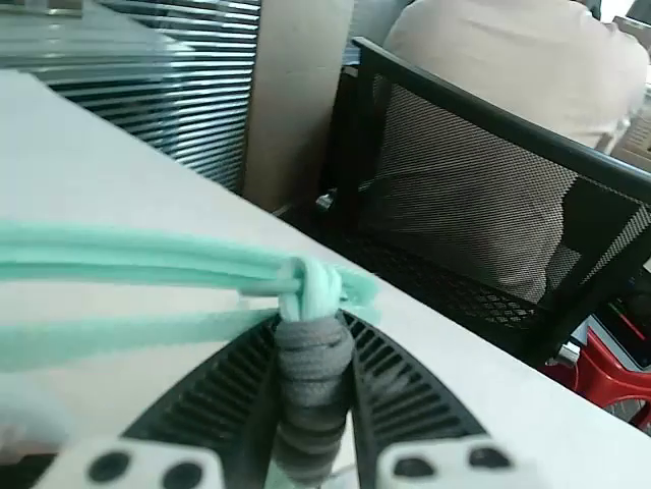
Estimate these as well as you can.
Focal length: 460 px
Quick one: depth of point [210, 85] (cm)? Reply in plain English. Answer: Point [210, 85] is at a depth of 98.2 cm.
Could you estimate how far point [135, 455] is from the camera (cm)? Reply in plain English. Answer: The depth of point [135, 455] is 7.4 cm.
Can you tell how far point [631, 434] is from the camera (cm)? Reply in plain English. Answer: From where the picture was taken, point [631, 434] is about 43.8 cm away.
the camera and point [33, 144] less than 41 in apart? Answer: Yep.
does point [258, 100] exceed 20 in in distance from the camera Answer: Yep.
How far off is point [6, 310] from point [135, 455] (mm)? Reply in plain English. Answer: The vector from point [135, 455] to point [6, 310] has a length of 312 mm.
